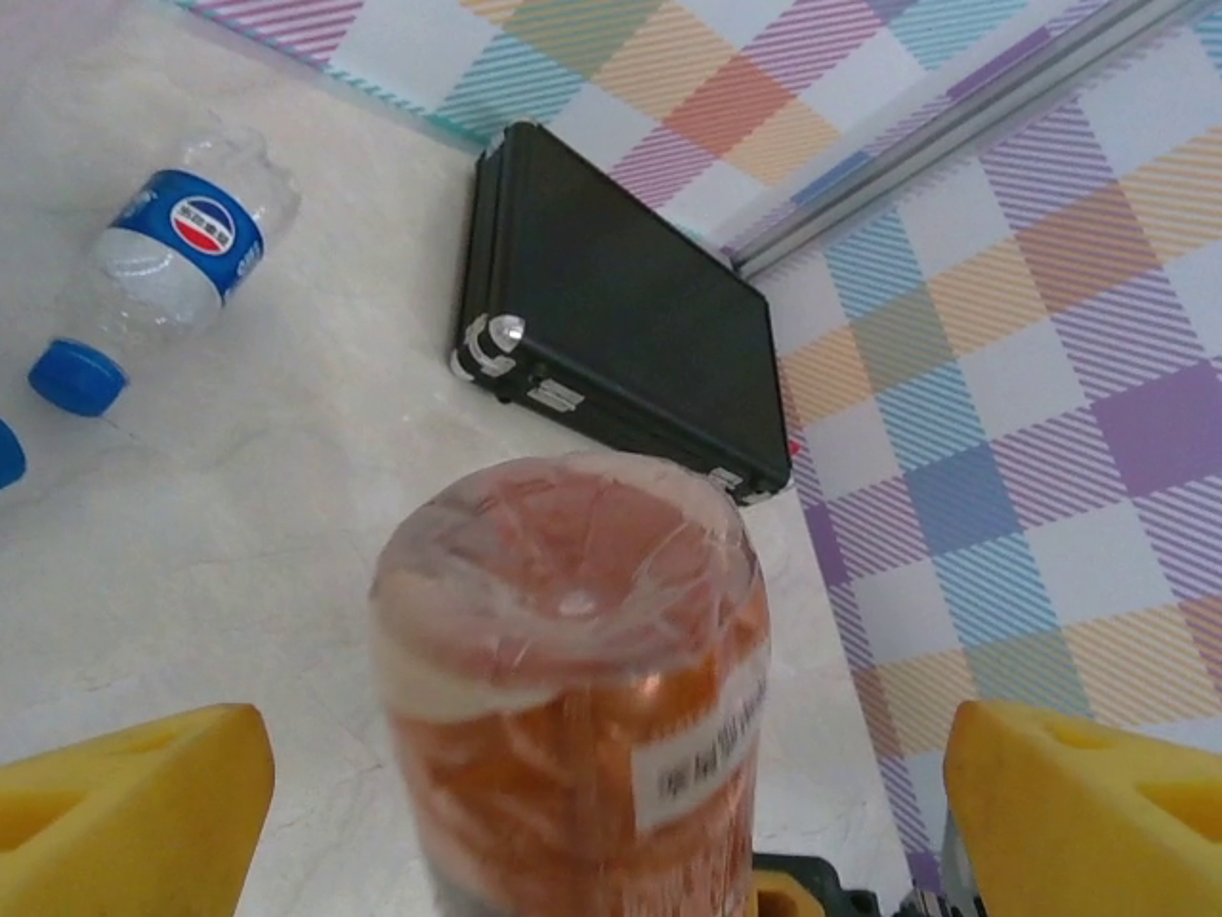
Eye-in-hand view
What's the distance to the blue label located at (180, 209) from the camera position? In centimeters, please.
It's 32.9 centimeters away.
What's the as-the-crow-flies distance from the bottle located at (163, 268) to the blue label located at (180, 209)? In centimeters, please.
About 3.1 centimeters, straight-line.
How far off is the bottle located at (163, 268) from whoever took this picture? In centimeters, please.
Around 31.9 centimeters.
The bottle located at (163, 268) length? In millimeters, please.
Estimated 155 millimeters.
